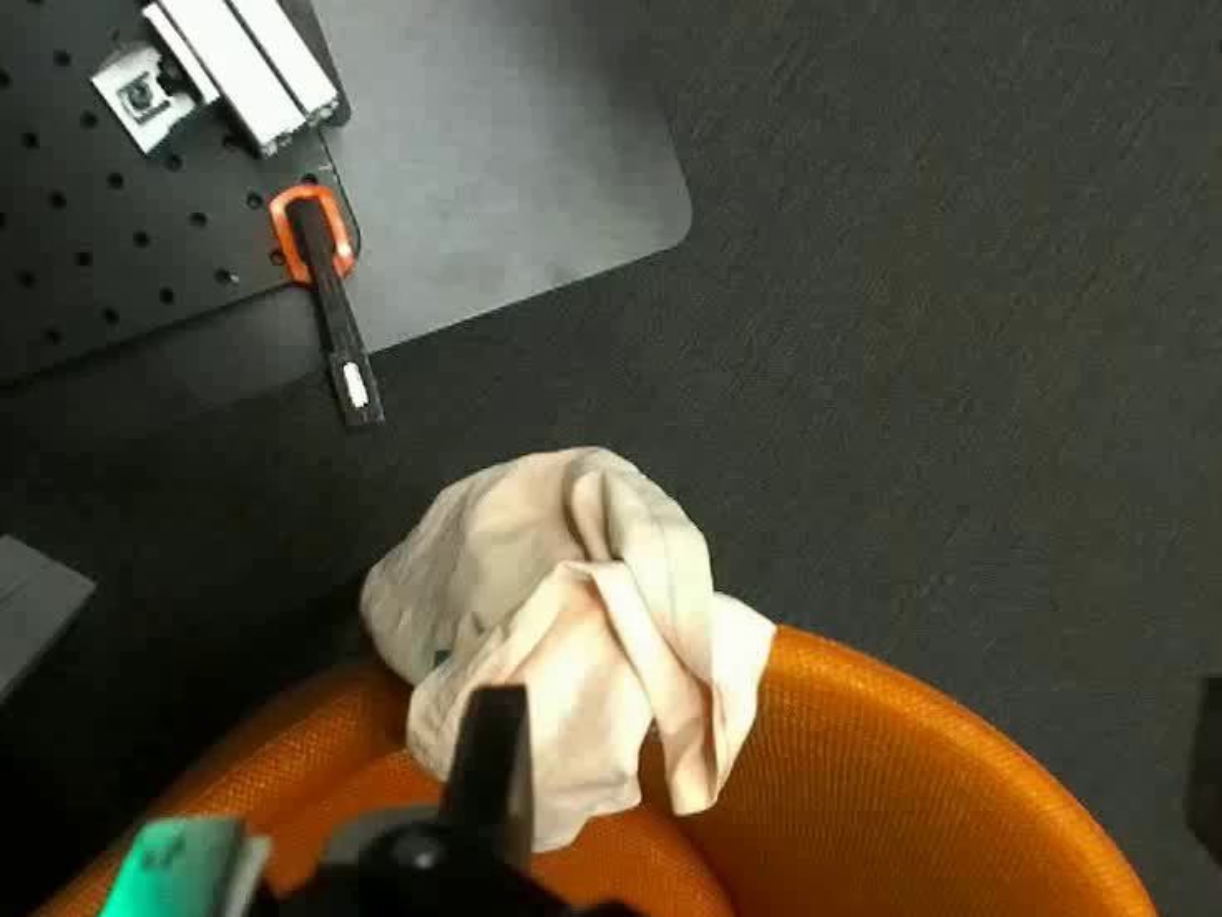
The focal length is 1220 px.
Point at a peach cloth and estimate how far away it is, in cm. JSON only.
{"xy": [543, 592], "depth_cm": 53.9}
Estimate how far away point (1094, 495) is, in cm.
150.0
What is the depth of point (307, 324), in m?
0.611
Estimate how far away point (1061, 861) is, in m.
0.665
